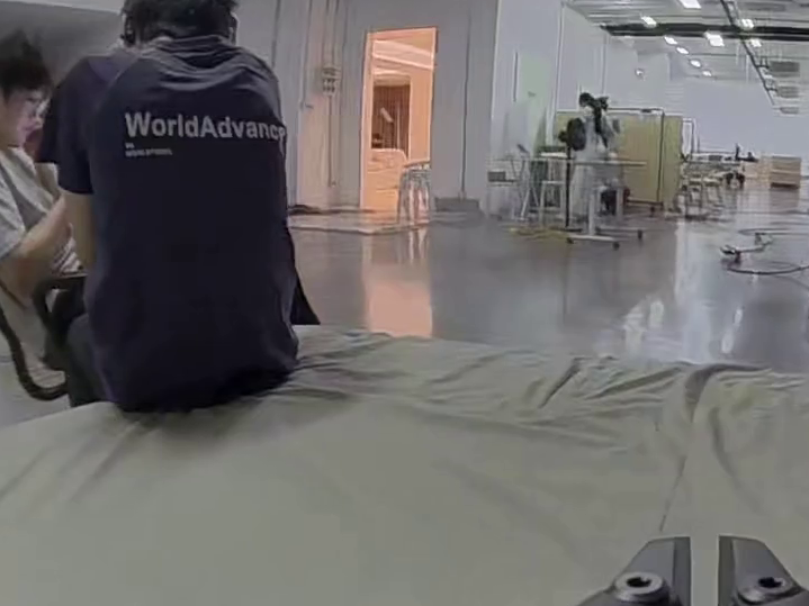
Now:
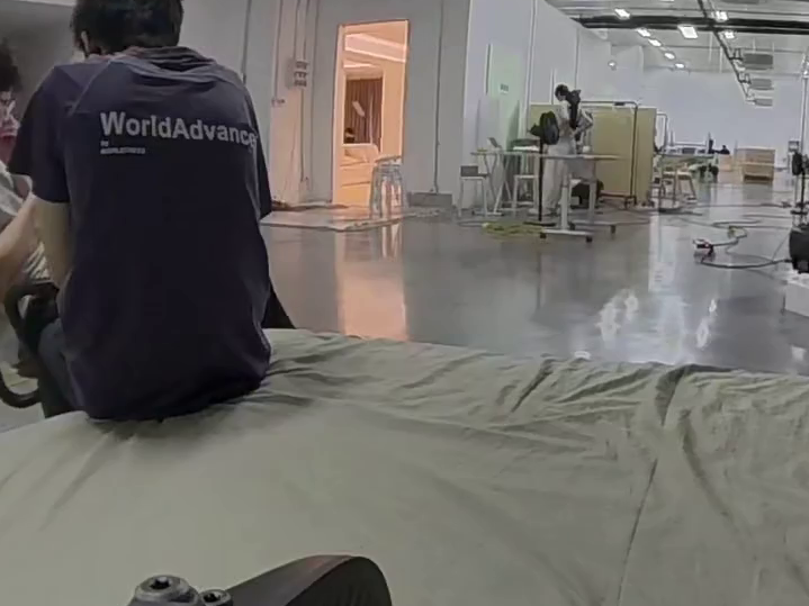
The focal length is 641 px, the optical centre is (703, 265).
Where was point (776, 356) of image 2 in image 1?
[804, 360]
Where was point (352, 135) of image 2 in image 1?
[380, 140]
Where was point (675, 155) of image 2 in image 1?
[702, 162]
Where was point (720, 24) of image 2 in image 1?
[747, 31]
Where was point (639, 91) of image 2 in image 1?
[666, 98]
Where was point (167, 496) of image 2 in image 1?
[195, 485]
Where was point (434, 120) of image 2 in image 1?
[462, 126]
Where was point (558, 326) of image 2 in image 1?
[585, 330]
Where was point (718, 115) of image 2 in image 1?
[745, 122]
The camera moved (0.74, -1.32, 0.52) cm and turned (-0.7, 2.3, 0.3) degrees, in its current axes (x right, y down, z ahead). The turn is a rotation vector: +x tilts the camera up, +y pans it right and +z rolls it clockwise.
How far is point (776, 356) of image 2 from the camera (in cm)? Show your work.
In image 1: (804, 360)
Lens distortion: small
Corrected for the turn = (804, 360) rotated by (0.7, -2.3, -0.3) degrees = (778, 351)
Shift in y = 351 - 356 = -5 px, too small to triangulate
Depth by eye ~ 268.0 cm
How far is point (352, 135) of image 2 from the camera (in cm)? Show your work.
In image 1: (380, 140)
Lens distortion: too large to triangulate
Depth by eye ~ 664.8 cm
